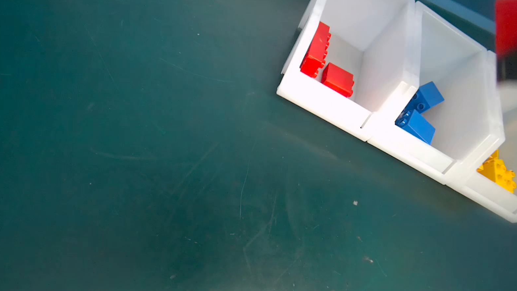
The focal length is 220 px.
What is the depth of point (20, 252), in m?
0.162
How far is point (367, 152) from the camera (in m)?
0.282
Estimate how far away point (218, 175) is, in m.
0.220
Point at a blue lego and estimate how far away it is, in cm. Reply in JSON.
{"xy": [411, 120], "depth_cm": 27.3}
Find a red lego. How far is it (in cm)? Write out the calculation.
Location: (336, 78)
Endpoints: (323, 71), (352, 87)
Apparent span = √((352 - 323)² + (87 - 71)²) = 33 px
Real span ≈ 4.3 cm
Depth = focal length · real span / apparent span = 220 · 4.3 / 33 = 28.7 cm
